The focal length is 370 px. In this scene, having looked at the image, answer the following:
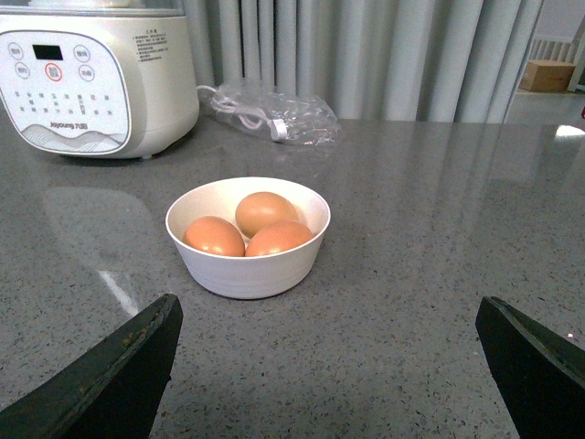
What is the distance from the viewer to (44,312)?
23.9cm

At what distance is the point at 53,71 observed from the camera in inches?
15.06

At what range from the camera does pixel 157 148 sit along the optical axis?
1.524ft

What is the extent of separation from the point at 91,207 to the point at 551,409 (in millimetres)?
392

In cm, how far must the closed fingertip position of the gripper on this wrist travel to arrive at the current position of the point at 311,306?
15.2

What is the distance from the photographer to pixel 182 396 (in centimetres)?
19.0

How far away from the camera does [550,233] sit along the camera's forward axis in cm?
33.7

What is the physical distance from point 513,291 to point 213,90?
55.6 centimetres

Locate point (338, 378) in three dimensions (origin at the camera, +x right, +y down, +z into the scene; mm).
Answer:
(25, 86, 201)

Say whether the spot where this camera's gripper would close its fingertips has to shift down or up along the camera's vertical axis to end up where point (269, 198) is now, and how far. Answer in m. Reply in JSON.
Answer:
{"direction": "up", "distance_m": 0.042}

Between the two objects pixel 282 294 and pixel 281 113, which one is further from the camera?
pixel 281 113

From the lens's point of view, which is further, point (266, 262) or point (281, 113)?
point (281, 113)

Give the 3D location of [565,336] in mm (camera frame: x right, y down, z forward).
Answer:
(174, 72, 230)

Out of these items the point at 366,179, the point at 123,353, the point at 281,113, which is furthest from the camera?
the point at 281,113

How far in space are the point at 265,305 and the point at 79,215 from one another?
22.4cm

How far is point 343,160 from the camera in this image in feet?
1.616

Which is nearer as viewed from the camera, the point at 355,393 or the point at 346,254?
the point at 355,393

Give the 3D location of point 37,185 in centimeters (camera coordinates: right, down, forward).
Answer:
(-28.9, -4.4, 40.6)

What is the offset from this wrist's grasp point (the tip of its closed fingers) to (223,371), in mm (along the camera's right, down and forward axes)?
(-47, 60, 103)

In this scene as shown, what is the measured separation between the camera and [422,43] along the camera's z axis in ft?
1.999

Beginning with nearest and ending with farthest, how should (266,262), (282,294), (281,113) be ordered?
1. (266,262)
2. (282,294)
3. (281,113)

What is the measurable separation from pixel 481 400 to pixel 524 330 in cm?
13.6

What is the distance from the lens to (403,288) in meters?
0.267

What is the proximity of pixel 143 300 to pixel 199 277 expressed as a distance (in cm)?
4.4

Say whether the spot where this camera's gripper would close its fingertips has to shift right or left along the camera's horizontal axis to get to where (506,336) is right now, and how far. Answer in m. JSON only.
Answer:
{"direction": "right", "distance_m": 0.044}

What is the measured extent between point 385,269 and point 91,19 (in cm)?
37.4

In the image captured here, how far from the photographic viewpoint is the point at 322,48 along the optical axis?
0.636 metres
